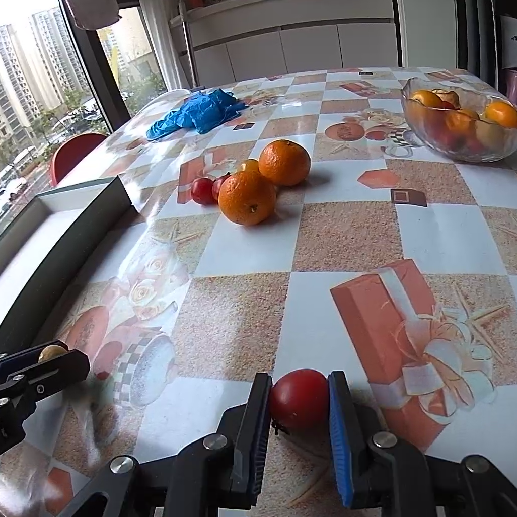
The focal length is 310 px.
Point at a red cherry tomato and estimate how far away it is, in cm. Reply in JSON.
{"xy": [299, 398], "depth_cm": 10.5}
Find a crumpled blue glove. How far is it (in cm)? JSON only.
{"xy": [195, 113], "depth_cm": 34.3}
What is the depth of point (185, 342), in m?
0.156
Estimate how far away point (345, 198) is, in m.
0.208
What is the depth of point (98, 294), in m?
0.193
